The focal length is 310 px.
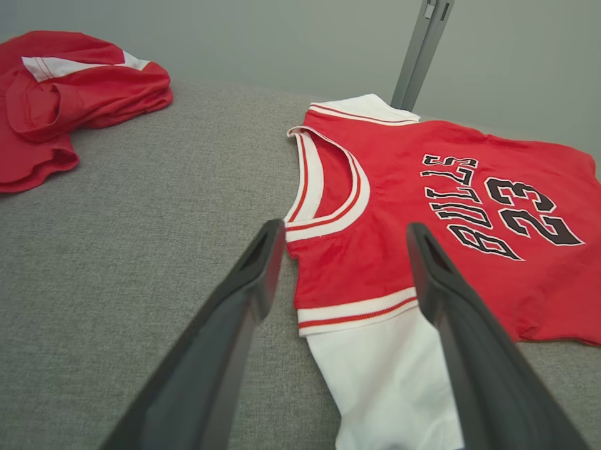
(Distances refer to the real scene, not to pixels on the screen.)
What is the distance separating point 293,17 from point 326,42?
0.08 meters

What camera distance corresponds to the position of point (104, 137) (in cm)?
27.6

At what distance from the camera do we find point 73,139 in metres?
0.27

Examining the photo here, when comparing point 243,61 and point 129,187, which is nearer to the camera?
point 129,187

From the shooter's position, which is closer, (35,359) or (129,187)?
(35,359)

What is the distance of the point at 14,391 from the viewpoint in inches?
5.96

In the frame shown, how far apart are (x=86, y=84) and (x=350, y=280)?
31.2 cm

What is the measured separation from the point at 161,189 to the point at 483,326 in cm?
23.3

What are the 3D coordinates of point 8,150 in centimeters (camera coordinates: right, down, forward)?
(-21.3, -5.4, 23.6)

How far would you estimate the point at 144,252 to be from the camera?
8.06 inches

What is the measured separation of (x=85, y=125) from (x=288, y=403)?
0.921 ft

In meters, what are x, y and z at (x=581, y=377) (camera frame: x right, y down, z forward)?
(0.187, 0.104, 0.182)

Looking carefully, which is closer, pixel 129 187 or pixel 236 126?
pixel 129 187

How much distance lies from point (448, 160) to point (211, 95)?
0.911 ft

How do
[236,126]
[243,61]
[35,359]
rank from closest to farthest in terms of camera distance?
1. [35,359]
2. [236,126]
3. [243,61]

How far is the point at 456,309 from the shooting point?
0.07 m

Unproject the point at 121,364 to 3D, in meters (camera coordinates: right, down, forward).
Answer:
(-0.090, 0.070, 0.165)

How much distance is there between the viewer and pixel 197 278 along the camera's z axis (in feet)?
0.65

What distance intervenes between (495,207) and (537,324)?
120 mm

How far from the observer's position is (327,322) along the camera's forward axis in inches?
7.06

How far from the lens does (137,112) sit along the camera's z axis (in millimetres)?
305

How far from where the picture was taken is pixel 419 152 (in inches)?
12.46

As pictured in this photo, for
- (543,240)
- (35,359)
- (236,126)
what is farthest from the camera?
(236,126)
